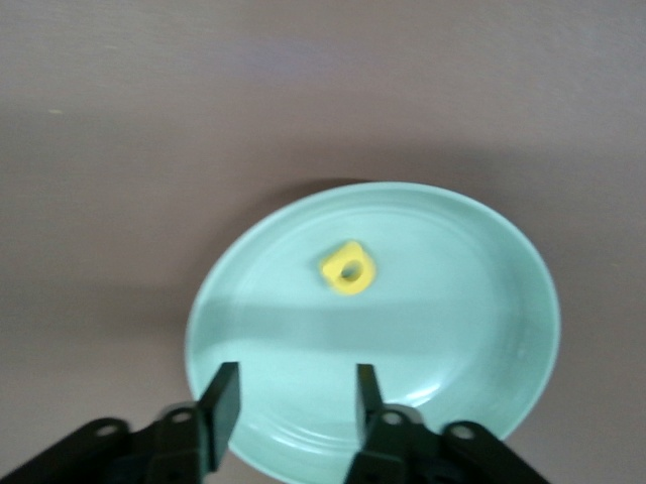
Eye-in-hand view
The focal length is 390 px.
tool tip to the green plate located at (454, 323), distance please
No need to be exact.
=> About 11cm
